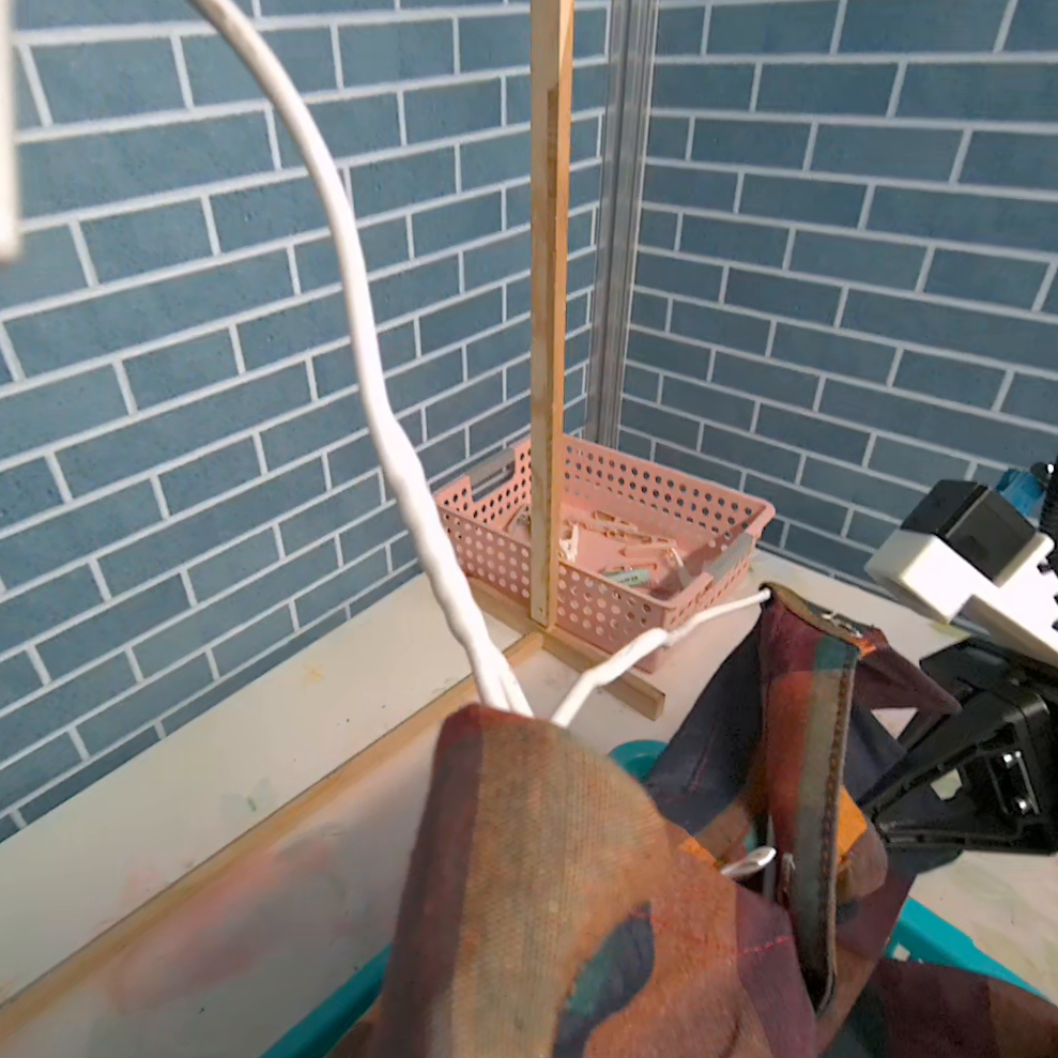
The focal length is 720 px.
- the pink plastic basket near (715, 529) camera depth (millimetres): 753
